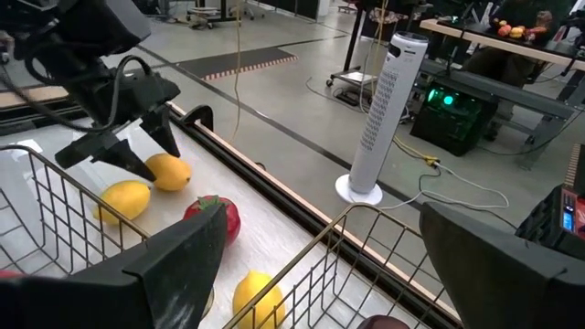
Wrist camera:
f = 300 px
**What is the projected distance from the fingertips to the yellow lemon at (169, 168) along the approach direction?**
310 millimeters along the approach axis.

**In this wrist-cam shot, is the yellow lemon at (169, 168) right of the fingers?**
No

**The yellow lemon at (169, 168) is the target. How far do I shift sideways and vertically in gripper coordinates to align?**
It's 197 millimeters left and 99 millimeters down in the gripper's frame.

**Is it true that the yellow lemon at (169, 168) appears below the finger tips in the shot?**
No.

